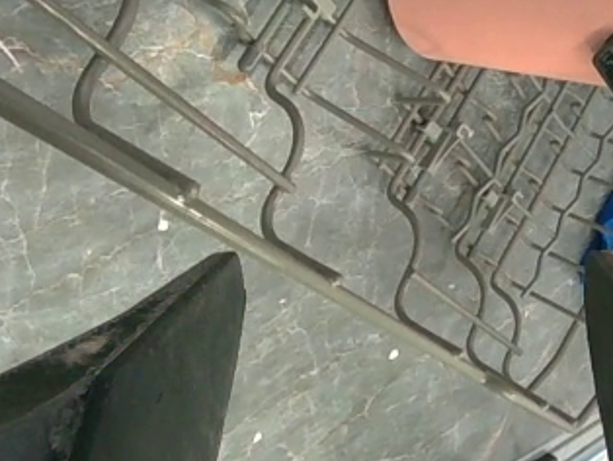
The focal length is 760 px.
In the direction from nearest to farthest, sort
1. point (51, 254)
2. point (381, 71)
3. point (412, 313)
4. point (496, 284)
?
point (51, 254), point (381, 71), point (412, 313), point (496, 284)

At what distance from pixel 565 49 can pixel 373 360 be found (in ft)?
0.727

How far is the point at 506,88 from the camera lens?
16.22 inches

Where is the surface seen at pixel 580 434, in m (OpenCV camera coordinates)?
(0.277, 0.207, 0.757)

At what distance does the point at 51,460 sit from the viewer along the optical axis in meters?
0.078

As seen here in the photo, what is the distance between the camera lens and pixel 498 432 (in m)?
0.601

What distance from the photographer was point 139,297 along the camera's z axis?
0.297 m

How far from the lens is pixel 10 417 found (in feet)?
0.262

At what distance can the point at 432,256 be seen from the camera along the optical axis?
428 mm

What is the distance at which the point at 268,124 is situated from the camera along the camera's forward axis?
1.001 feet

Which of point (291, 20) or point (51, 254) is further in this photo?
point (291, 20)

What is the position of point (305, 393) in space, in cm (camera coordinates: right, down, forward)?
(0.1, 8.1, 39.6)

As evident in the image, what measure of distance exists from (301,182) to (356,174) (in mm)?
34

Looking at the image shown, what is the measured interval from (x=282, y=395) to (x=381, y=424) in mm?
106

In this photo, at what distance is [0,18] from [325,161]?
0.150 m

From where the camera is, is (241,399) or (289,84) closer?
(289,84)

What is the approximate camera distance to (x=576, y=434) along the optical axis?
749 mm

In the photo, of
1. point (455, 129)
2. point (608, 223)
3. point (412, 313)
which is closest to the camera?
point (455, 129)

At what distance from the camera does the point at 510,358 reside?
0.560 metres

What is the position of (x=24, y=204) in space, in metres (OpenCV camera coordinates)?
(-0.086, -0.009, 0.250)

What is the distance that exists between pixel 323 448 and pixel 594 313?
12.36 inches

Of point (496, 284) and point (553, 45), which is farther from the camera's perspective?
point (496, 284)
